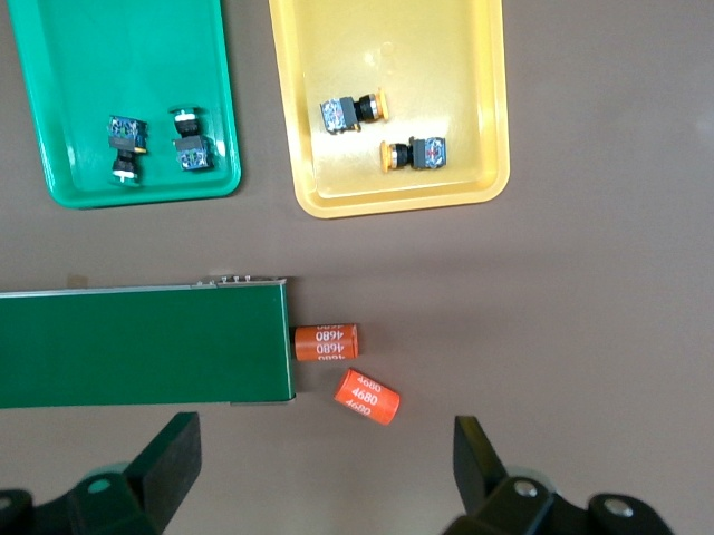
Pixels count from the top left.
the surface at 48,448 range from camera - 0.637 metres.
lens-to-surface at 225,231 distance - 0.575 metres.
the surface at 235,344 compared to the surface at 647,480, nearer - The surface at 235,344.
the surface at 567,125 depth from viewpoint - 0.534 metres.
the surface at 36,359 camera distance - 0.543 metres.
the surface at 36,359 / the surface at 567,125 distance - 0.732 metres.
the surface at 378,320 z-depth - 0.591 metres.
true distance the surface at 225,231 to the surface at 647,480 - 0.698 metres.
